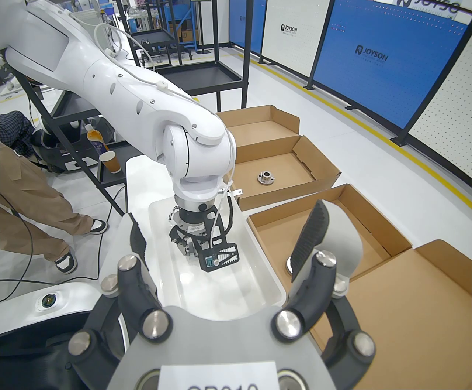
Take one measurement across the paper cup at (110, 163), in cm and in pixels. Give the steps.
True size ~ 11.1 cm
Opposite edges: (105, 152), (115, 173)
Size in pixels = sqrt((115 - 105)**2 + (173 - 152)**2) = 23 px
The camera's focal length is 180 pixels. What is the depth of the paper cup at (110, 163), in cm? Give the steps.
Depth = focal length * true size / size in pixels = 180 * 11.1 / 23 = 86.9 cm
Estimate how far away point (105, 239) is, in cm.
108.2
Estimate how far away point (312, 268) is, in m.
0.07
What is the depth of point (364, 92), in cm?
187.2
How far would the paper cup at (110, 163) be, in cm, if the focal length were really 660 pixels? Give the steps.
Depth = focal length * true size / size in pixels = 660 * 11.1 / 23 = 318.5 cm
